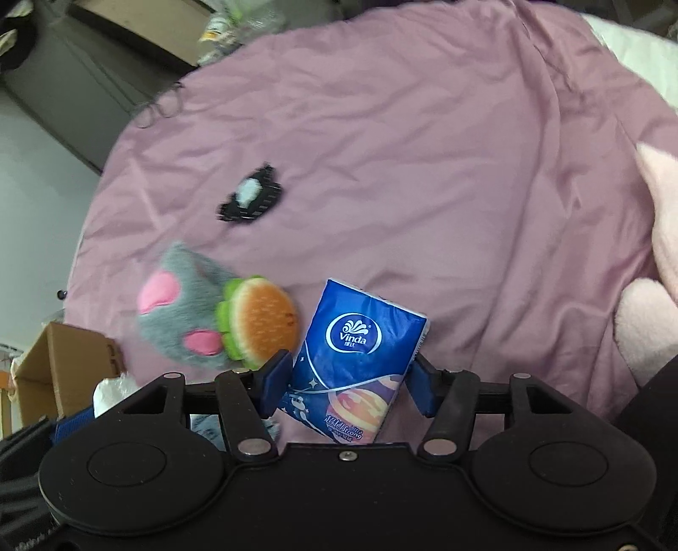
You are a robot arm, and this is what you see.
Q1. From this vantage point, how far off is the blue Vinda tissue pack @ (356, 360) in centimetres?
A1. 11.9

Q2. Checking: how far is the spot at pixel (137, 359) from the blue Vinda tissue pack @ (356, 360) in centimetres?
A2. 26.9

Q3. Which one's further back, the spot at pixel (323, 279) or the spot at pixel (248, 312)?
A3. spot at pixel (323, 279)

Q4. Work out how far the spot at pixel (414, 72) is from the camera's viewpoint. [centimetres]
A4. 28.0

